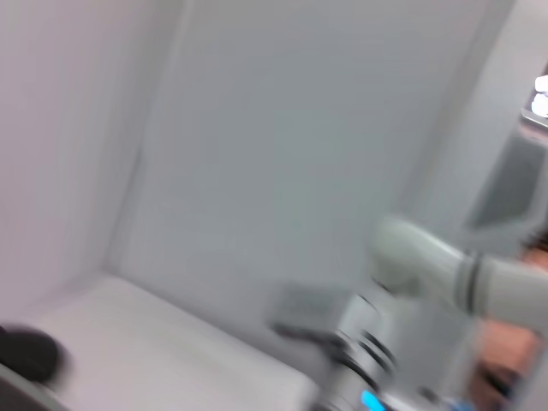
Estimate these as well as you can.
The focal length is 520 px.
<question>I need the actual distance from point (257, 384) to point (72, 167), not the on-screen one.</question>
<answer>38.8 centimetres</answer>
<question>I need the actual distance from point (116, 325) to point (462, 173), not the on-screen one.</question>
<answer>55.4 centimetres</answer>
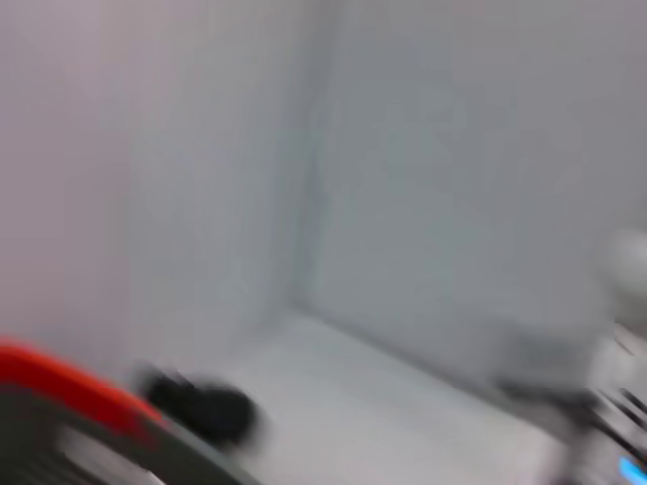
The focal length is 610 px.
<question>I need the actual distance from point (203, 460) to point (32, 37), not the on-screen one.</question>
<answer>29.4 centimetres</answer>
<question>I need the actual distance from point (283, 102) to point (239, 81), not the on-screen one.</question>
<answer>11.8 centimetres</answer>
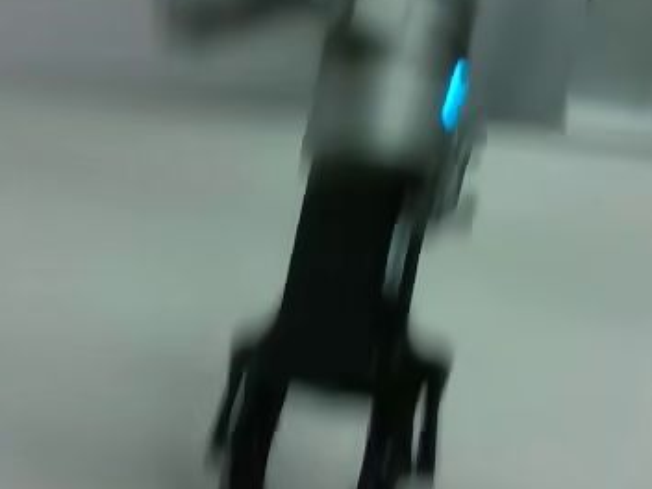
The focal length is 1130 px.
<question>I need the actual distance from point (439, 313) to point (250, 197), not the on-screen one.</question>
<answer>17.2 centimetres</answer>
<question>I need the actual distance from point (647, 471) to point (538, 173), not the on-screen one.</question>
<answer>30.4 centimetres</answer>
